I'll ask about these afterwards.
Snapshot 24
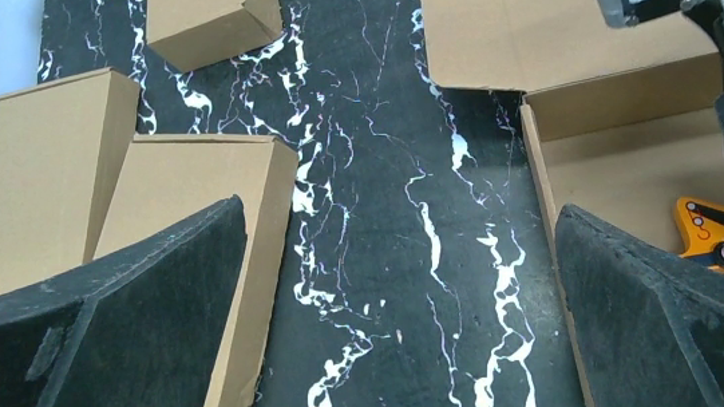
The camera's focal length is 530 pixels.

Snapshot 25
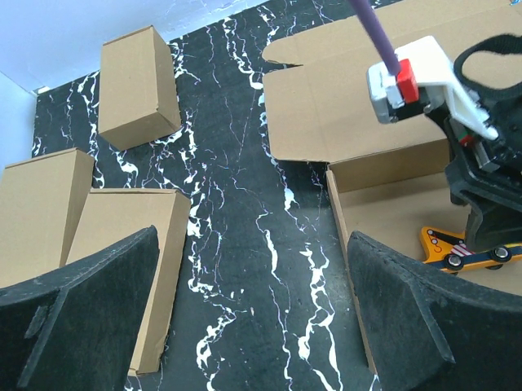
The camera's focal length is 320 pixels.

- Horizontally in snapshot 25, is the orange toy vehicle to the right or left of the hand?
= right
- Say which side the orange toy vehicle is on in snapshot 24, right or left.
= right
